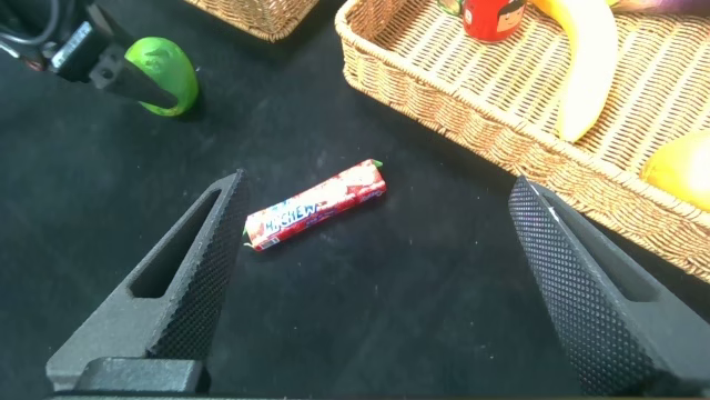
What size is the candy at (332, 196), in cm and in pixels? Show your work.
Real span ≈ 12.6 cm
Edge pixels: (248, 235), (380, 174)
Span in pixels = √((380 - 248)² + (235 - 174)²) = 145 px
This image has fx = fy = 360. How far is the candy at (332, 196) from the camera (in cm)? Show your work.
Depth = focal length × real span / span in pixels = 360 × 12.6 / 145 = 31.3 cm
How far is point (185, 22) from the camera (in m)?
0.437
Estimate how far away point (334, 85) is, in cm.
38.1
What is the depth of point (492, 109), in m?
0.273
